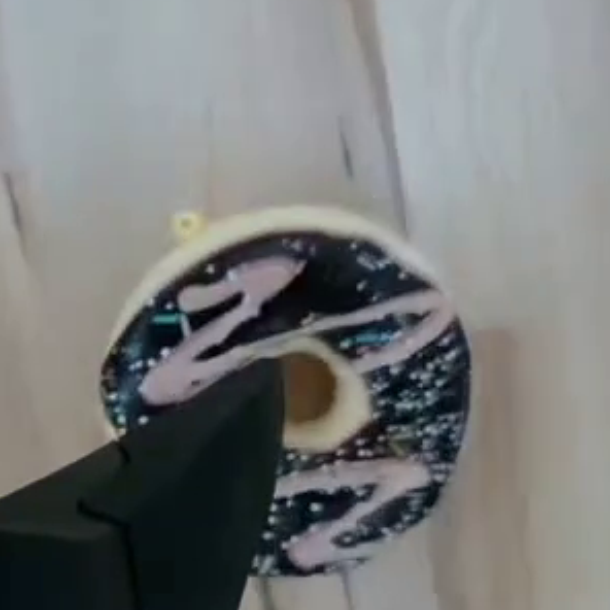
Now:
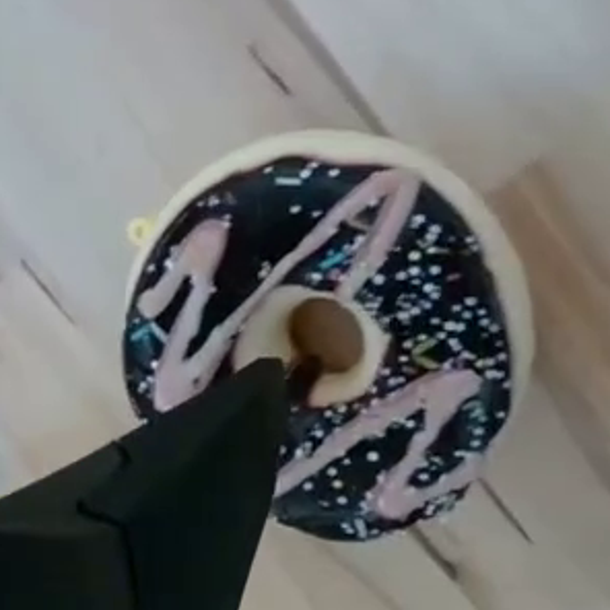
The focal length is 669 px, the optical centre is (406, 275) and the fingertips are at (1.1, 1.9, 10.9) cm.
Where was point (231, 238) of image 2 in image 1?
[295, 281]
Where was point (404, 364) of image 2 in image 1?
[379, 442]
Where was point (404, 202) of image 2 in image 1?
[441, 323]
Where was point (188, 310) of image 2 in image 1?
[224, 320]
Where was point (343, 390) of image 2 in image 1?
[306, 440]
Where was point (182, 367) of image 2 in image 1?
[189, 366]
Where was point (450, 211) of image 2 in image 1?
[465, 343]
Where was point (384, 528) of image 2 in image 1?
[285, 571]
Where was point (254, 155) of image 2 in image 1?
[338, 224]
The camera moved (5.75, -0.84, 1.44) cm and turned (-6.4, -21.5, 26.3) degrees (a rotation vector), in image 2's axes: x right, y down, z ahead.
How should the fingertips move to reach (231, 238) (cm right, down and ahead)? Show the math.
Match in image 1: (295, 281)
Lens distortion: small
With the camera's turn undone = (295, 281) rotated by (6.4, 21.5, -26.3) degrees = (538, 199)
Disparity in x = 538 − 231 = 307 px
Pixels from centre = 538 − 406 = 132 px
Depth = (focal length × move right − pixels from centre × move ahead) / disparity = (669 × 5.75 − 132 × 1.44) / 307 = (3846.75 − 190.08) / 307 = 3656.67 / 307 = 11.9 cm
Right of the camera = (x − centre x) × depth / focal length = (231 − 406) × 11.9 / 669 = -3.1 cm
Down from the camera = (y − centre y) × depth / focal length = (238 − 275) × 11.9 / 669 = -0.7 cm
Offset = (right, down, depth) − fingertips = (-3.1, -0.7, 11.9) − (1.1, 1.9, 10.9) = (-4.2, -2.6, 1.0) cm
If I closed now, would that point be between the fingertips? no
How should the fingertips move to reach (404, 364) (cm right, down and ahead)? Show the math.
Match in image 1: (379, 442)
Lens distortion: small
With the camera's turn undone = (379, 442) rotated by (6.4, 21.5, -26.3) degrees = (694, 311)
Disparity in x = 694 − 404 = 290 px
Pixels from centre = 694 − 406 = 288 px
Depth = (focal length × move right − pixels from centre × move ahead) / disparity = (669 × 5.75 − 288 × 1.44) / 290 = (3846.75 − 414.72) / 290 = 3432.03 / 290 = 11.8 cm
Right of the camera = (x − centre x) × depth / focal length = (404 − 406) × 11.8 / 669 = 0.0 cm
Down from the camera = (y − centre y) × depth / focal length = (364 − 275) × 11.8 / 669 = 1.6 cm
Offset = (right, down, depth) − fingertips = (0.0, 1.6, 11.8) − (1.1, 1.9, 10.9) = (-1.1, -0.3, 0.9) cm
If I closed now, would that point be between the fingertips? maybe
